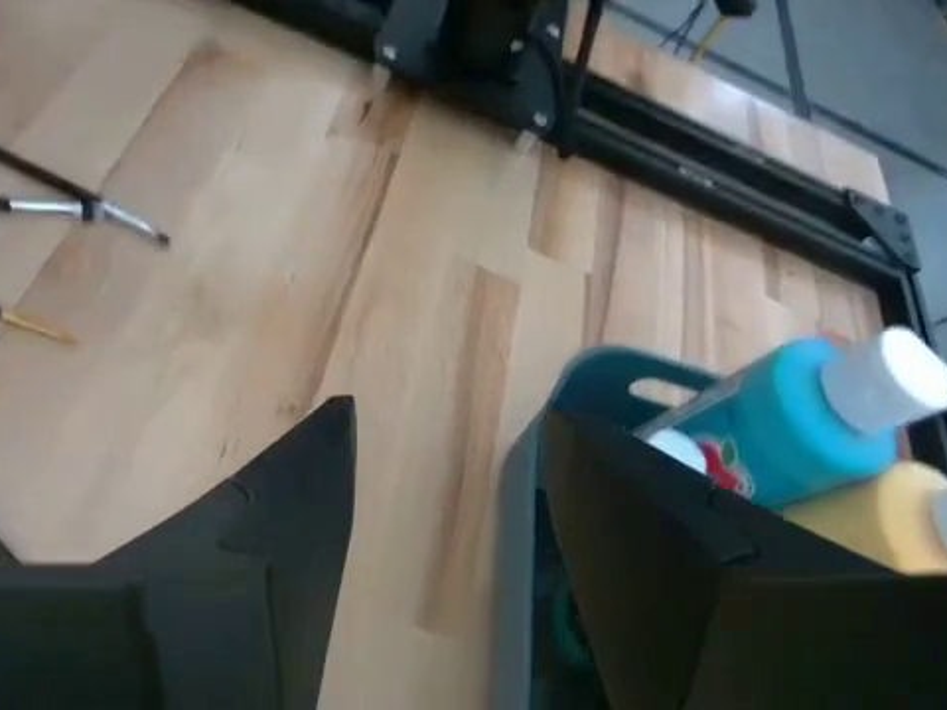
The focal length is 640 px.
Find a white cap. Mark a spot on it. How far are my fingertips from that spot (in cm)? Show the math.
Where the fingertips would meet: pixel (461, 466), depth ≈ 10.9 cm
White cap: pixel (888, 383), depth ≈ 18.7 cm
Forward = object depth - fingertip depth = 18.7 - 10.9 = 7.8 cm
Right of the fingertips ≈ 13.4 cm
Down from the fingertips ≈ -1.1 cm
Straight-line distance = √(forward² + right² + down²) = √(7.8² + 13.4² + (-1.1)²) = 15.5 cm
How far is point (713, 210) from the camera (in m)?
0.466
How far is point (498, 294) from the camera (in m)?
0.370
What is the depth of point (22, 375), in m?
0.268
